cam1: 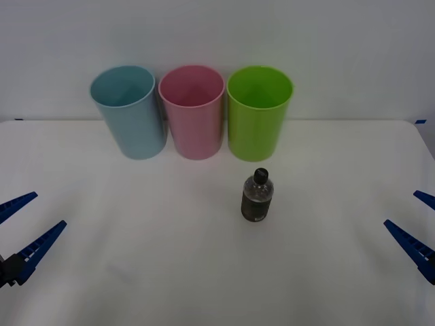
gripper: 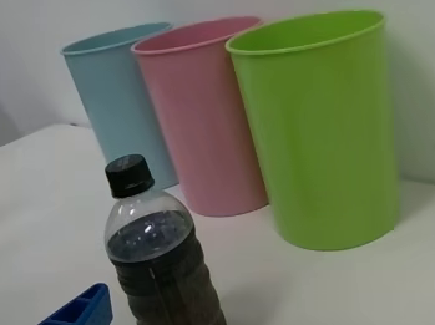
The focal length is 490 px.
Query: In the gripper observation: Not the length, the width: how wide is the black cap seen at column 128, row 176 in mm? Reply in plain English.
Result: To fit around the black cap seen at column 128, row 176, the fingers should spread 30 mm.
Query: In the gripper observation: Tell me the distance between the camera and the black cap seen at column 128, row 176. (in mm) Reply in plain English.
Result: The photo places the black cap seen at column 128, row 176 at a depth of 351 mm.
